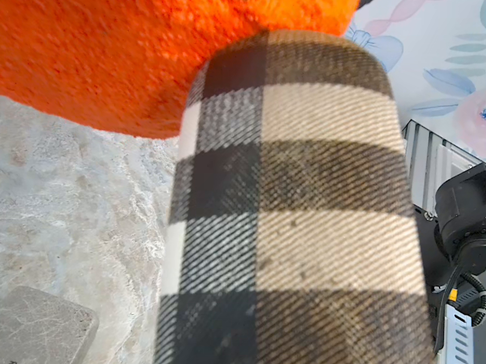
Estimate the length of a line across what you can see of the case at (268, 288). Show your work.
Physical size: about 5.7 cm
Edge pixels: (161, 288), (424, 288)
Size in the image = 424 - 161 = 263 px
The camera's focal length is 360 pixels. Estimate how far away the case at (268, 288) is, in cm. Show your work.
Depth = focal length * physical size / size in the image = 360 * 5.7 / 263 = 7.8 cm
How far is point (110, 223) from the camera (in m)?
0.362
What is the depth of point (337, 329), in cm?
6.9
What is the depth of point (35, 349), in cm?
25.9
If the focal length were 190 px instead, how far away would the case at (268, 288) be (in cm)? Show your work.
Depth = focal length * physical size / size in the image = 190 * 5.7 / 263 = 4.1 cm
